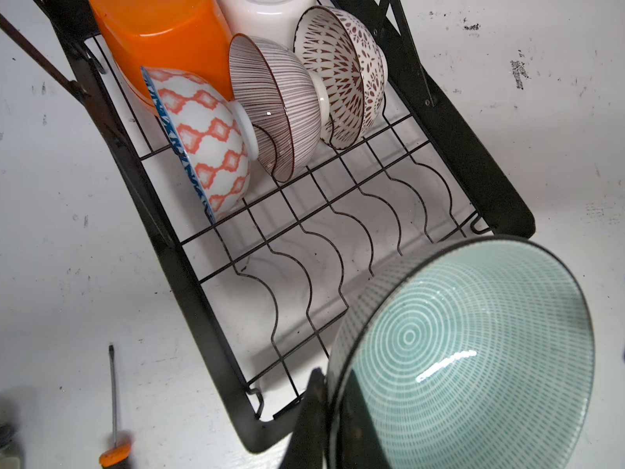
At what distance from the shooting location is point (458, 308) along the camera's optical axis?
4.99 inches

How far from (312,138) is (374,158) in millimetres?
107

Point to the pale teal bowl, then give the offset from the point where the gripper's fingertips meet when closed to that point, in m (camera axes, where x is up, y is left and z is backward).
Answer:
[464,357], offset (-0.009, -0.072, -0.035)

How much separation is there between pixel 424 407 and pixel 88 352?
0.906 feet

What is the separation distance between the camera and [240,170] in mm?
203

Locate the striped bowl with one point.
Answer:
(282, 102)

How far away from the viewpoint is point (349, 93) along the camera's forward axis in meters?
0.278

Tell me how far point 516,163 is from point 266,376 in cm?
37.0

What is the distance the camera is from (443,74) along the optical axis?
33.9 centimetres

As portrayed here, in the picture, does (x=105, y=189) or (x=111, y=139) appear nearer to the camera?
(x=111, y=139)

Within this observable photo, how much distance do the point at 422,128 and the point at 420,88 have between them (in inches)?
1.56

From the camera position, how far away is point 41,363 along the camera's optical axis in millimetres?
243

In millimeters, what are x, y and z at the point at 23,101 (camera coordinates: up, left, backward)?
(131, 303, -297)

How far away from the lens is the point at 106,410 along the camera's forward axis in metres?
0.237

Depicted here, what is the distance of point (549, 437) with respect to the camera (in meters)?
0.107

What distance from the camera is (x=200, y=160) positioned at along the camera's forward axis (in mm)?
177

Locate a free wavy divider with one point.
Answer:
[372,260]

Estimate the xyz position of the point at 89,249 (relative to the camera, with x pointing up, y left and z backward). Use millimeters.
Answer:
(-13, 210, -266)

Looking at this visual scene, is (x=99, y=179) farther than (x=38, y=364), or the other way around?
(x=99, y=179)

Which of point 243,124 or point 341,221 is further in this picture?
point 341,221
